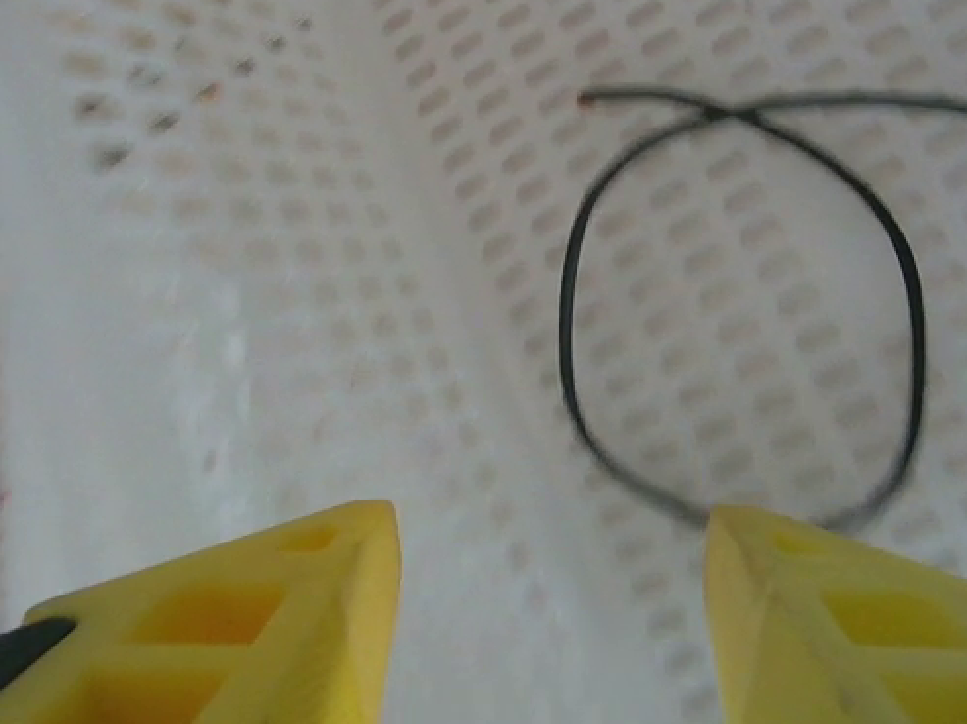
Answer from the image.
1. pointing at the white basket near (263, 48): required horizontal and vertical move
Left by 74 mm, then up by 33 mm
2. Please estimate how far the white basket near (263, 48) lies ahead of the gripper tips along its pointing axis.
Around 132 mm
